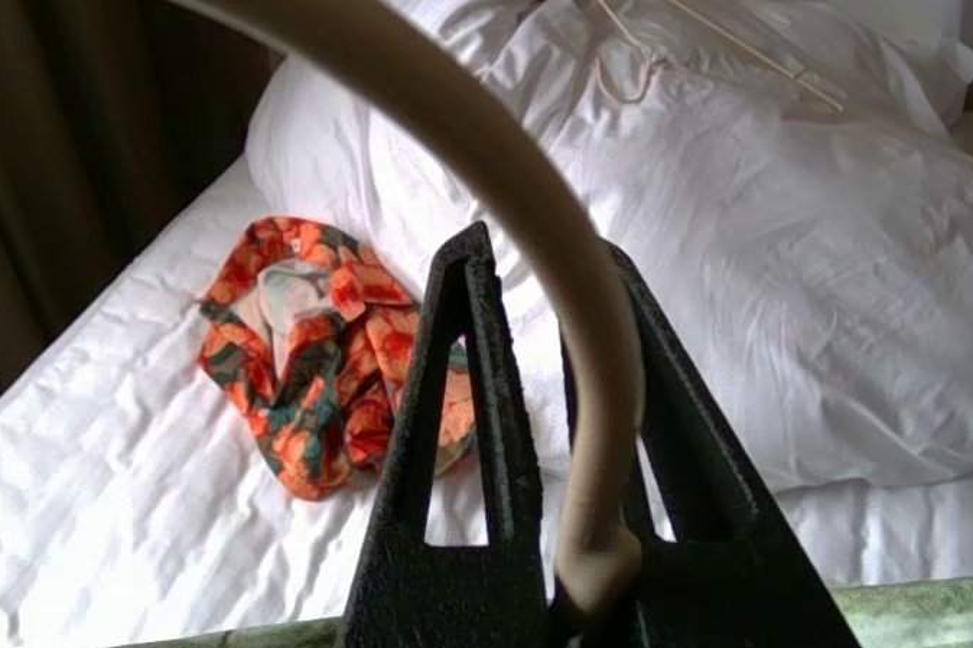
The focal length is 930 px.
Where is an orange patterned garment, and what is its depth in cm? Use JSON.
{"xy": [312, 312], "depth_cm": 100.1}
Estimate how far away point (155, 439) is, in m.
1.02
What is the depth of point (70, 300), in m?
1.90
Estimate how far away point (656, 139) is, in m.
0.92
